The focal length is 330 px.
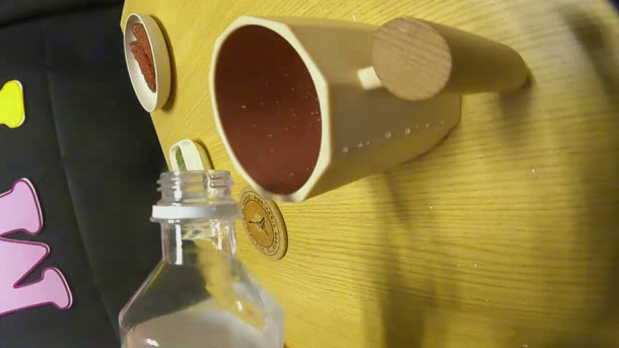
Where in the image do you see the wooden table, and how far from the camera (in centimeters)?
[465,265], 20.9 centimeters

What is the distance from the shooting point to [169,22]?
17.45 inches

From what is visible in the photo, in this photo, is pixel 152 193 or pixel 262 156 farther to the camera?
pixel 152 193

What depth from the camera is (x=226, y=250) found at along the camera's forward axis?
11.3 cm

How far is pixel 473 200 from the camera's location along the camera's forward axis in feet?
0.65

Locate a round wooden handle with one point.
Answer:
(412, 58)

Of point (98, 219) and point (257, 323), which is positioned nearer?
point (257, 323)

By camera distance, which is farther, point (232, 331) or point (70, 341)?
point (70, 341)

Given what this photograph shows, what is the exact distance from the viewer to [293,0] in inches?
10.21

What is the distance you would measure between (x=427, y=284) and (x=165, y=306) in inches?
8.23

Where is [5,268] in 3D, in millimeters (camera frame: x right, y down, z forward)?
(-636, 218, 460)

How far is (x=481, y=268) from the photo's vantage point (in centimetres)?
19.9

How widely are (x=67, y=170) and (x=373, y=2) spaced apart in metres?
0.71

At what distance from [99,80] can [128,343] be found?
84.0 cm

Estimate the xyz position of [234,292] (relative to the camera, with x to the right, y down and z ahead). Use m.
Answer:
(-0.024, 0.046, 0.103)

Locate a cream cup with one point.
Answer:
(363, 113)

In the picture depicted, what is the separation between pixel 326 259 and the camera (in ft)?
1.07

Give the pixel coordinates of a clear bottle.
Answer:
[203, 346]

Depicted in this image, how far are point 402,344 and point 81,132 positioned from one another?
2.561 ft

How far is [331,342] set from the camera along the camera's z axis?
0.36m

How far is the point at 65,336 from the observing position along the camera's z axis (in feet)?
1.60

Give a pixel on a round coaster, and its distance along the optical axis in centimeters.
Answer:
(262, 226), 40.2 centimeters
